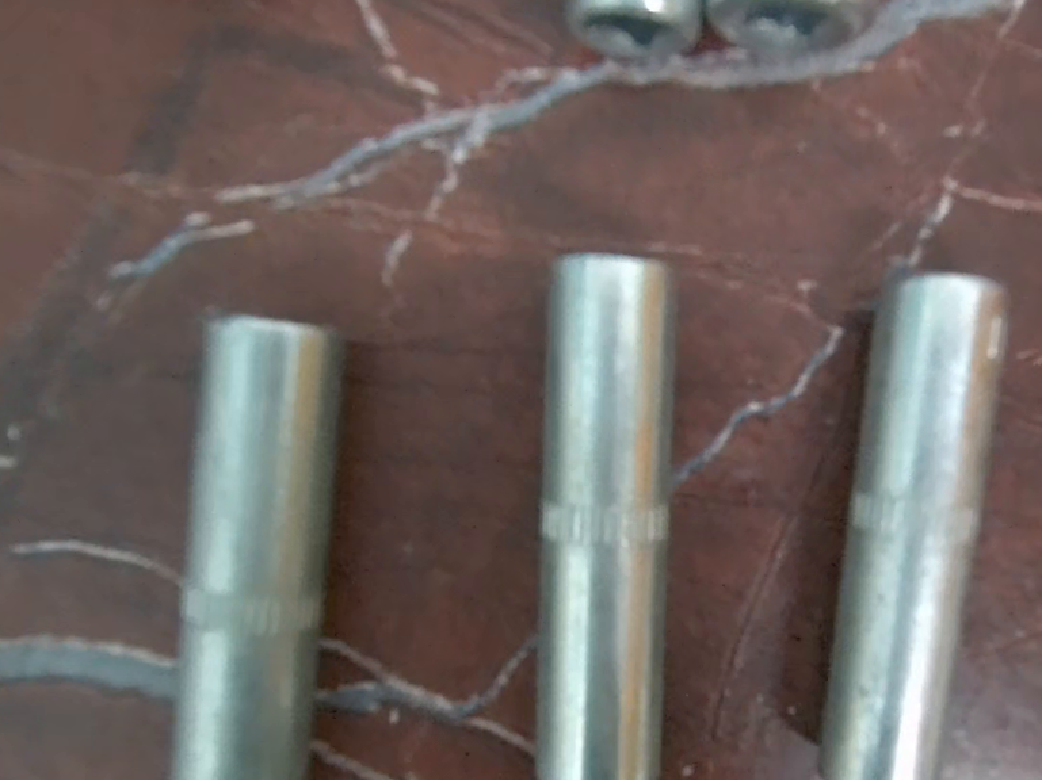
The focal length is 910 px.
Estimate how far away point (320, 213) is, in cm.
8.6
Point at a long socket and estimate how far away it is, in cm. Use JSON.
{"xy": [270, 363], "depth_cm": 7.7}
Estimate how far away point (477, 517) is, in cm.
9.0
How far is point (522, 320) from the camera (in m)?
0.088
